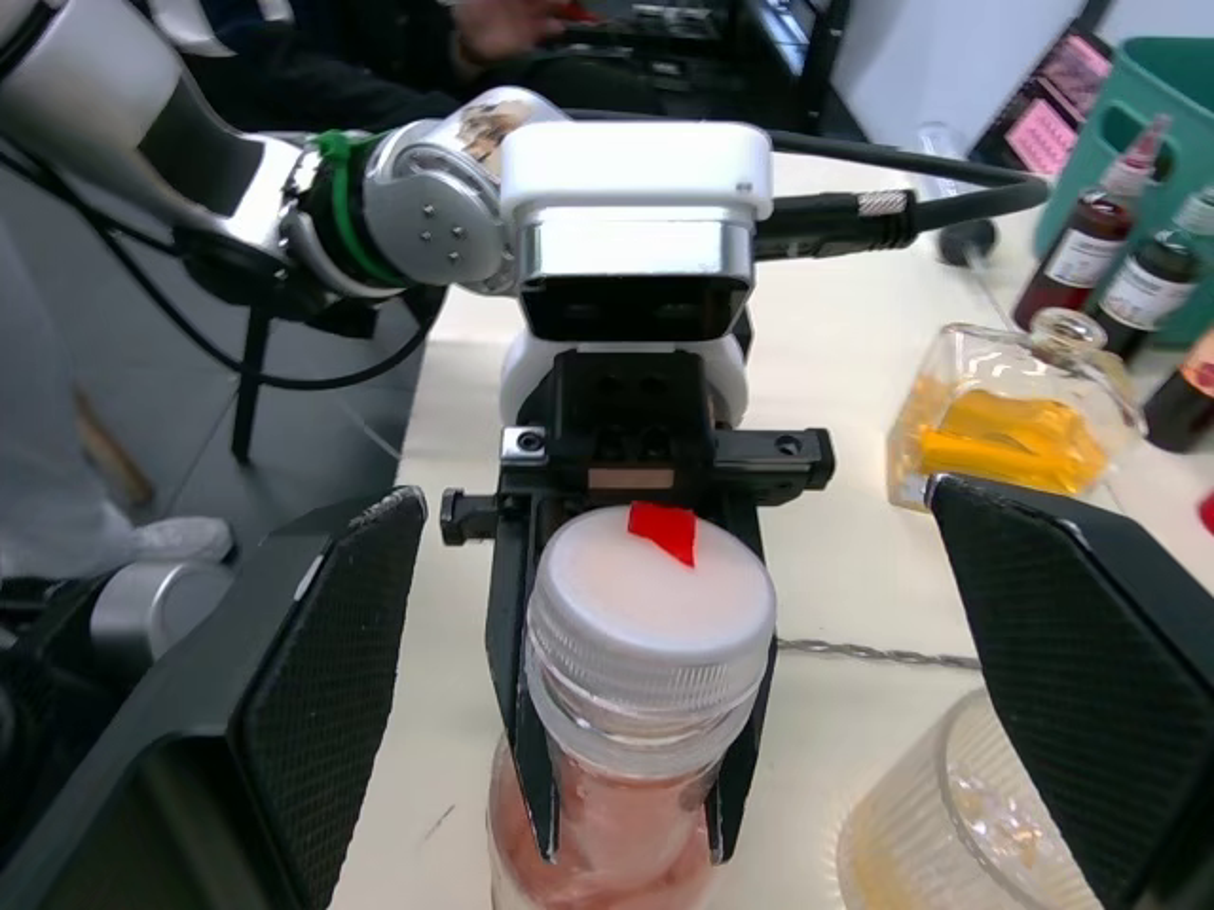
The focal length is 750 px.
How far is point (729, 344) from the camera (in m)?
0.179
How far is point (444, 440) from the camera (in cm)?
39.0
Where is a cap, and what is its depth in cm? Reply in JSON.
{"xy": [647, 645], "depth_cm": 9.9}
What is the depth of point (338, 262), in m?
0.294
